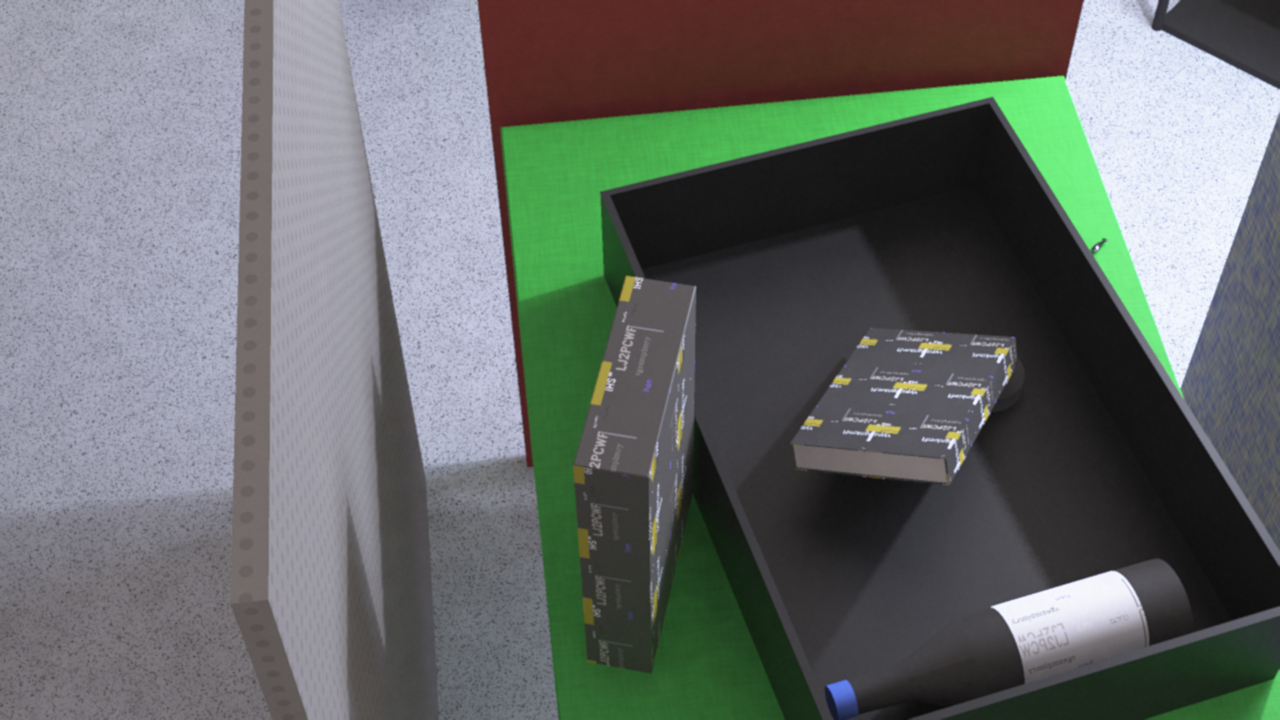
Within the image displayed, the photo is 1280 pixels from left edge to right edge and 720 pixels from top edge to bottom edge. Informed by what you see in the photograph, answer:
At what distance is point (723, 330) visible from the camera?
177.7cm

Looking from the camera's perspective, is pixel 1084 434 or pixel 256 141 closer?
pixel 256 141

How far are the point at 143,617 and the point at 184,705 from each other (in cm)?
14.2

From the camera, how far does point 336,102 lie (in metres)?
1.68

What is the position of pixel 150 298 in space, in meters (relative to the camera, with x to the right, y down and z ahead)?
(-0.704, -0.088, 2.666)

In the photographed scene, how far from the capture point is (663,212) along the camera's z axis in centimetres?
177.2

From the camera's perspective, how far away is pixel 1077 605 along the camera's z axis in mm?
1499

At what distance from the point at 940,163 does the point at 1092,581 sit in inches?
19.78

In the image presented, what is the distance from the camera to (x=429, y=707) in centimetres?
210.0

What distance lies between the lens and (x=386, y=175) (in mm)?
2811

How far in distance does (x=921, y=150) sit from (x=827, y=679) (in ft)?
1.84

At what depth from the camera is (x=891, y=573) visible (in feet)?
5.28

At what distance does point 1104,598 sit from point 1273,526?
32.32 inches

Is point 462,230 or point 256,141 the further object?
point 462,230

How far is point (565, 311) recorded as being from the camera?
179.8 cm

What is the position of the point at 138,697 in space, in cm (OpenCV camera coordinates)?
(-61.4, 41.4, 227.1)

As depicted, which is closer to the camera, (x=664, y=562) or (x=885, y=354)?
(x=664, y=562)
